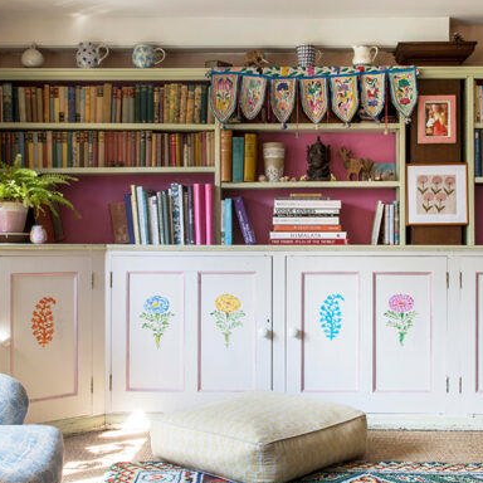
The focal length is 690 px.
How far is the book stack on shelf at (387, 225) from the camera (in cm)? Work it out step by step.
Opposite edges: (385, 202), (385, 245)
Real span ≈ 23.5 cm
Apparent span = 245 - 202 = 43 px
Distance = focal length · real span / apparent span = 690 · 23.5 / 43 = 377.1 cm
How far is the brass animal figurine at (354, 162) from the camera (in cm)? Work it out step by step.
Opposite edges: (342, 163), (373, 163)
Real span ≈ 18.0 cm
Apparent span = 373 - 342 = 31 px
Distance = focal length · real span / apparent span = 690 · 18.0 / 31 = 400.6 cm
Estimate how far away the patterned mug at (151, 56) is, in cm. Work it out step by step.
Opposite edges: (131, 56), (166, 56)
Real span ≈ 19.3 cm
Apparent span = 166 - 131 = 35 px
Distance = focal length · real span / apparent span = 690 · 19.3 / 35 = 380.5 cm
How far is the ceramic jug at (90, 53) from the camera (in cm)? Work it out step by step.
Opposite edges: (74, 54), (108, 54)
Real span ≈ 18.9 cm
Apparent span = 108 - 74 = 34 px
Distance = focal length · real span / apparent span = 690 · 18.9 / 34 = 383.6 cm
